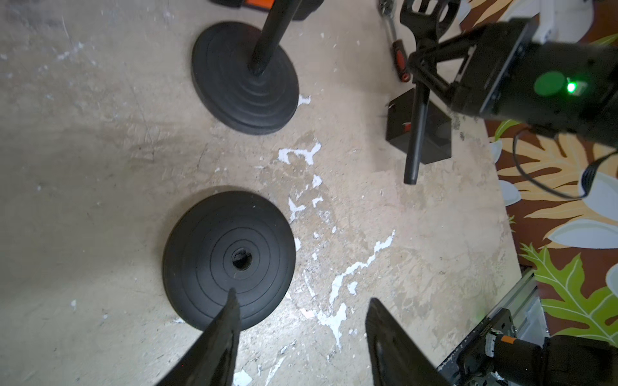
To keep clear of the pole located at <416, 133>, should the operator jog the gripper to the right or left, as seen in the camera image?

left

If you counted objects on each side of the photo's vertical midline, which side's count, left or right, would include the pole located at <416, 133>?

right

